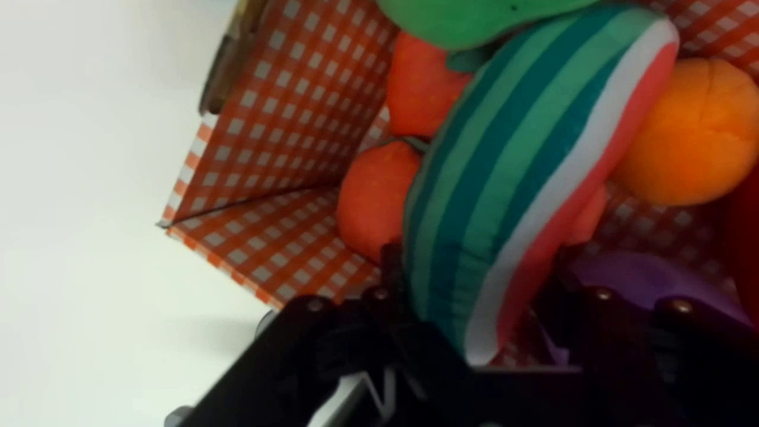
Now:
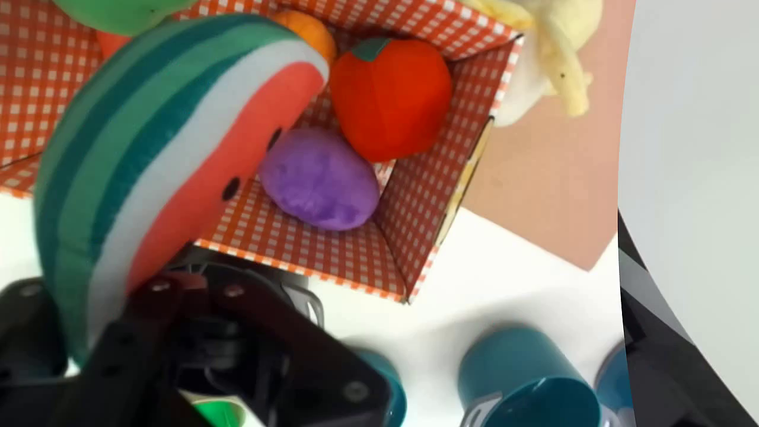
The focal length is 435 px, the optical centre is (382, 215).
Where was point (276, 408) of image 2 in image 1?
on the gripper
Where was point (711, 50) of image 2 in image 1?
out of view
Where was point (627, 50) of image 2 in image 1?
out of view
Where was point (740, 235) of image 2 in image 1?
out of view
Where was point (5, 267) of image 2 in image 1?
out of view
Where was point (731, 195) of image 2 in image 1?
out of view
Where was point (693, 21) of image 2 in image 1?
out of view
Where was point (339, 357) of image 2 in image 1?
on the gripper
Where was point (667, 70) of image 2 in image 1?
out of view
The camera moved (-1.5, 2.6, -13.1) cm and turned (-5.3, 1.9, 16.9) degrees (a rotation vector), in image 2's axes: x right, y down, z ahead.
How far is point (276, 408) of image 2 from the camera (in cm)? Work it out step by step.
Match in image 1: it moves with the camera, so can't triangulate
Depth by eye ≈ 8.7 cm
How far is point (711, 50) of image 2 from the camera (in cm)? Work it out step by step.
Match in image 1: out of view, so can't triangulate
Depth by eye ≈ 31.0 cm
